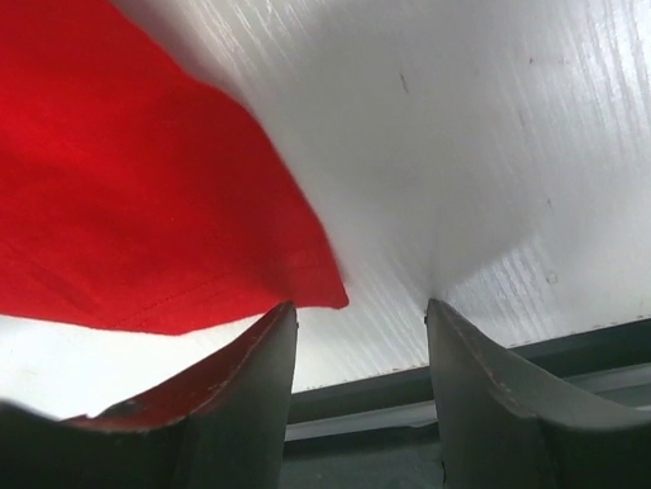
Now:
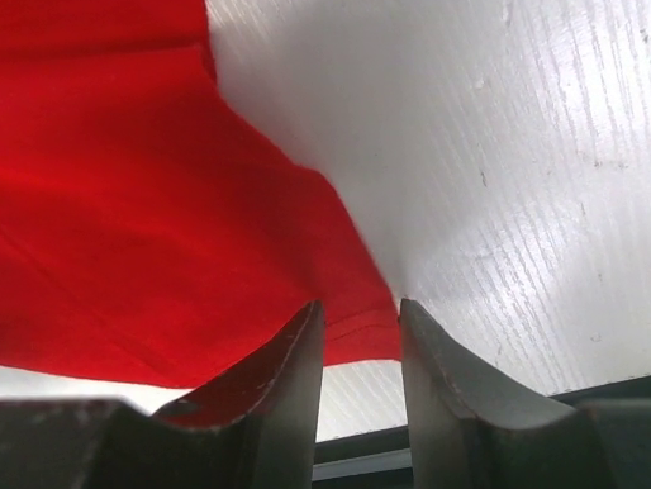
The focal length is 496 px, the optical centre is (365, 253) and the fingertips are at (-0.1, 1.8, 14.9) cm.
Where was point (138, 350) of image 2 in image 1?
[59, 285]
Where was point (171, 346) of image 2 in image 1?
[95, 283]
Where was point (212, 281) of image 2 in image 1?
[134, 215]
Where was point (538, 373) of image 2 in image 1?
[493, 320]
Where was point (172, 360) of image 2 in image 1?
[97, 298]
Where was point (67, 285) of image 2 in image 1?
out of view
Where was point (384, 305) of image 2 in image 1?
[316, 242]
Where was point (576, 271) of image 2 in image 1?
[523, 198]
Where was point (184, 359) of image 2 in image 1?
[109, 297]
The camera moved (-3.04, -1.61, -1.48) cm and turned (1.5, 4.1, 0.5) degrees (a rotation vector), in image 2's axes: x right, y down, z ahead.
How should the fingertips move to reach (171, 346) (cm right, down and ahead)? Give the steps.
Same point in image 1: (95, 283)
Lens distortion: small
With the camera's turn undone = (95, 283) rotated by (-1.5, -4.1, -0.5) degrees = (47, 300)
Parallax in x = 47 - 171 = -124 px
Pixels from centre = 47 - 365 = -318 px
Depth = (focal length * move right - pixels from centre * move ahead) / parallax = (496 * (-3.04) - (-318) * (-1.48)) / (-124) = (-1507.84 - 470.64) / (-124) = -1978.48 / (-124) = 16.0 cm
Right of the camera = (x - centre x) * depth / focal length = (171 - 365) * 16.0 / 496 = -6.3 cm
Down from the camera = (y - centre y) * depth / focal length = (346 - 253) * 16.0 / 496 = 3.0 cm
Offset = (right, down, depth) - fingertips = (-6.3, 3.0, 16.0) - (-0.1, 1.8, 14.9) = (-6.2, 1.2, 1.1) cm
Between the fingers? no
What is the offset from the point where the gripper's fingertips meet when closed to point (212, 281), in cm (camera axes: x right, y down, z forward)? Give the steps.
Same point in image 1: (134, 215)
Lens distortion: small
With the camera's turn undone = (134, 215) rotated by (-1.5, -4.1, -0.5) degrees = (89, 229)
Parallax in x = 89 - 212 = -123 px
Pixels from centre = 89 - 365 = -276 px
Depth = (focal length * move right - pixels from centre * move ahead) / parallax = (496 * (-3.04) - (-276) * (-1.48)) / (-123) = (-1507.84 - 408.48) / (-123) = -1916.32 / (-123) = 15.6 cm
Right of the camera = (x - centre x) * depth / focal length = (212 - 365) * 15.6 / 496 = -4.8 cm
Down from the camera = (y - centre y) * depth / focal length = (281 - 253) * 15.6 / 496 = 0.9 cm
Offset = (right, down, depth) - fingertips = (-4.8, 0.9, 15.6) - (-0.1, 1.8, 14.9) = (-4.7, -0.9, 0.7) cm
Between the fingers? maybe
